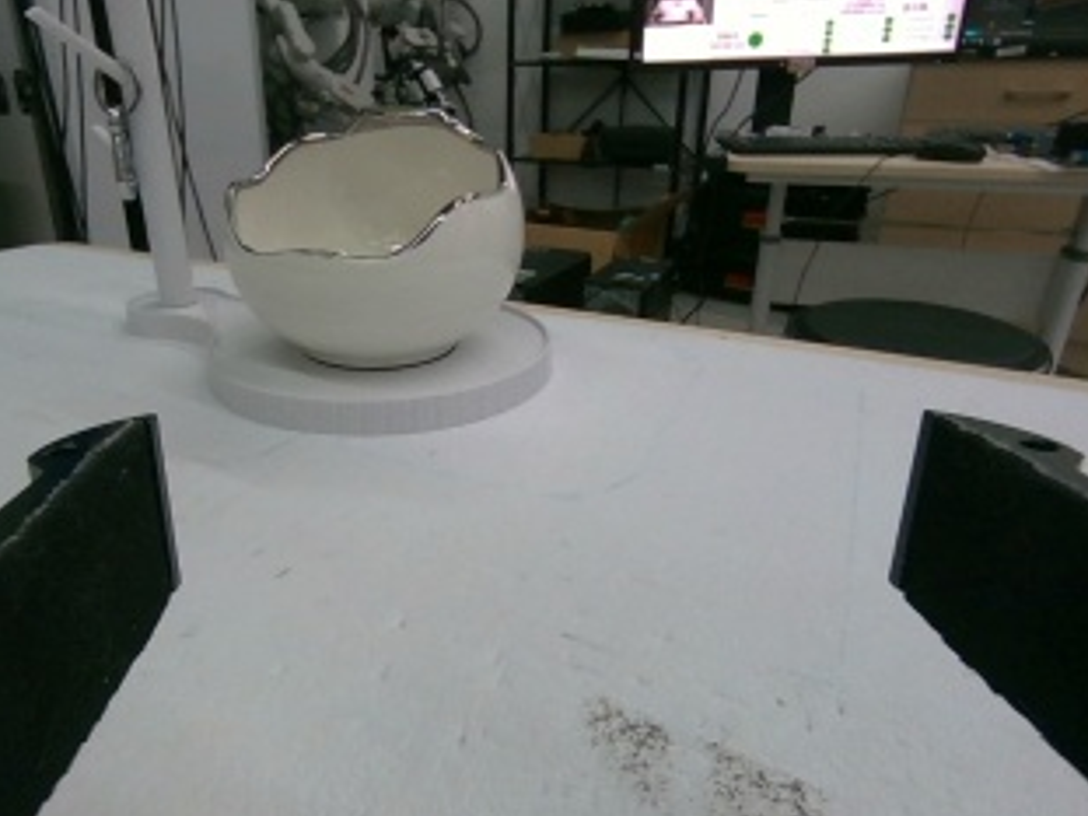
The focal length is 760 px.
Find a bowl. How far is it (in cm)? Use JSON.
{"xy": [376, 215], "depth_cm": 38.8}
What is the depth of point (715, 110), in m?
2.948
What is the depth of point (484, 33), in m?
3.215
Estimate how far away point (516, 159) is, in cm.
323.4
